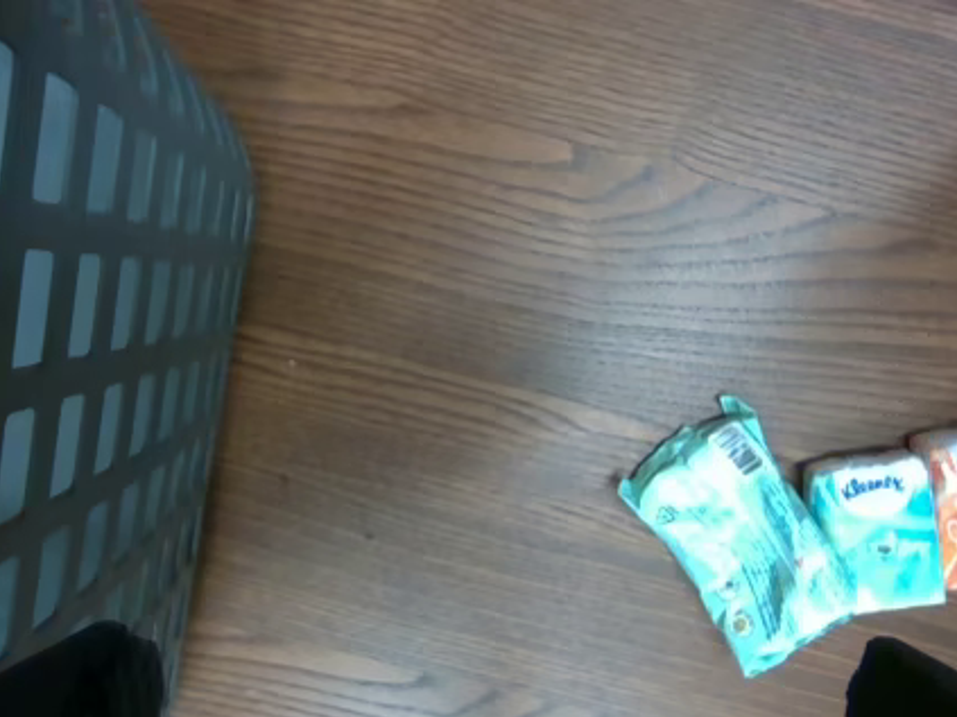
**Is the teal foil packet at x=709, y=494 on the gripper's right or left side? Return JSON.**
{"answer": "right"}

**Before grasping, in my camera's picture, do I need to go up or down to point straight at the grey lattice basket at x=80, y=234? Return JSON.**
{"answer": "up"}

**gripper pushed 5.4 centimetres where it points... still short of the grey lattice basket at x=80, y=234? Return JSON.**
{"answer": true}

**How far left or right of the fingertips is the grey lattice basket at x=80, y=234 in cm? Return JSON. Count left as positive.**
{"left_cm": 9.9}

